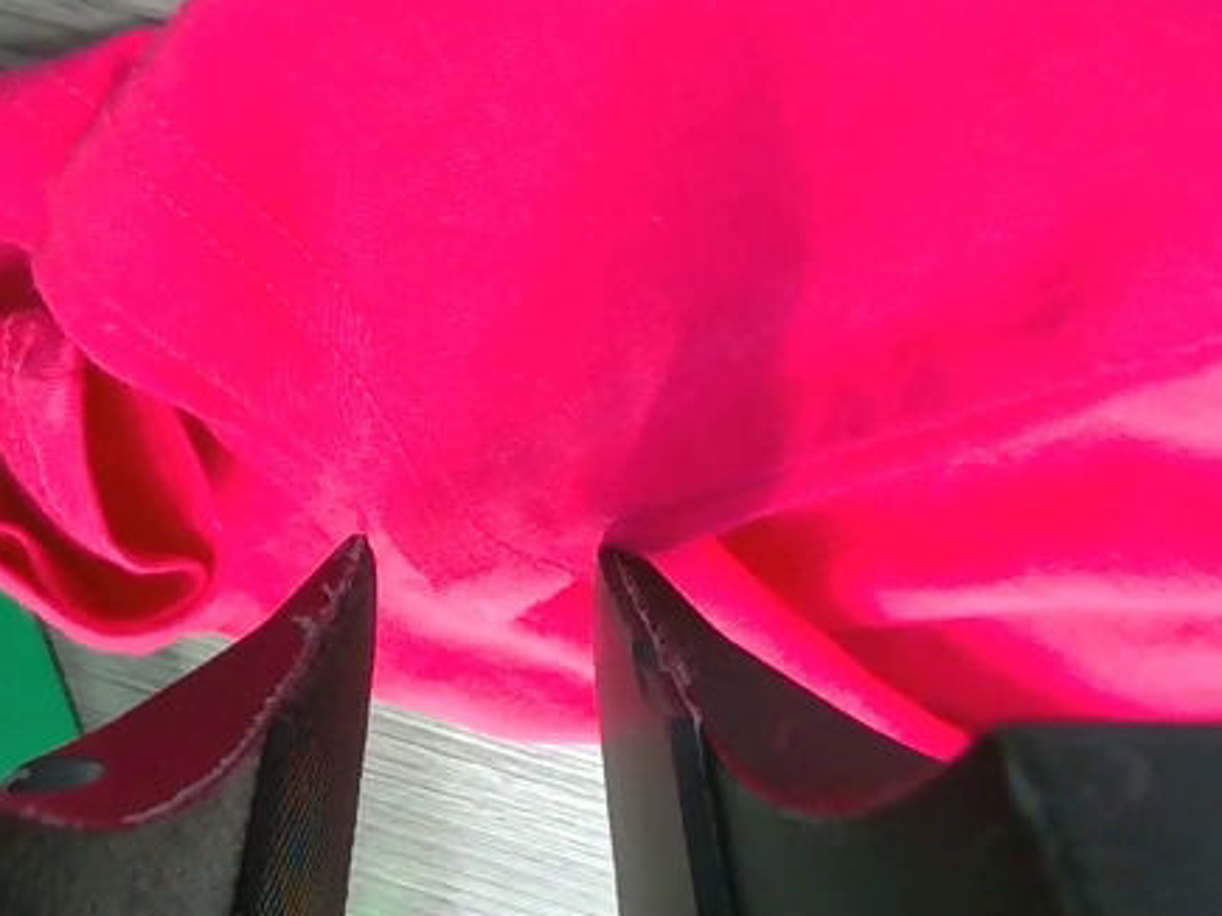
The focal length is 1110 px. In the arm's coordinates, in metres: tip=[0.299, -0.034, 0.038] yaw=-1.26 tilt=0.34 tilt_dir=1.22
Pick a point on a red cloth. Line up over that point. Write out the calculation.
Red cloth: pixel (740, 251)
Going straight down, the gripper lands at: (503, 531)
Error right in the picture ≈ 0.025 m
Error up in the picture ≈ 0.042 m
Picture right, in the arm's axes = (cos(yaw), sin(yaw)) = (cos(-1.26), sin(-1.26)) = (0.306, -0.952)
Picture up, in the arm's axes = (-sin(yaw), cos(yaw)) = (0.952, 0.306)
Move = error right · picture right + error up · picture up = 0.025 · (0.306, -0.952) + 0.042 · (0.952, 0.306) = (0.048, -0.011) m
Target = tip + move = (0.299, -0.034) + (0.048, -0.011) = (0.347, -0.045) m
Distance to move = √(0.048² + (-0.011)²) = 0.049 m
Lined up to begin with (within 0.02 m)? 0.049 ≥ 0.02, so no
